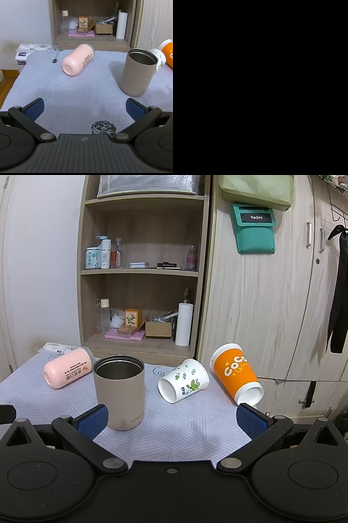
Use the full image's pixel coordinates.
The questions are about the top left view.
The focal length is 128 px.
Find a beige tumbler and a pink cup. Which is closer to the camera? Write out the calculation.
Beige tumbler: at (138, 72), depth ≈ 25.7 cm
Pink cup: at (78, 60), depth ≈ 34.9 cm
Compare the depths: 25.7 < 34.9
Closer: beige tumbler
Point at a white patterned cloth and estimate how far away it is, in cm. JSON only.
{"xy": [82, 90], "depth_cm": 32.4}
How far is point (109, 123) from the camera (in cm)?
24.4
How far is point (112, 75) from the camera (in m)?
0.374
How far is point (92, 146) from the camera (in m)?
0.053
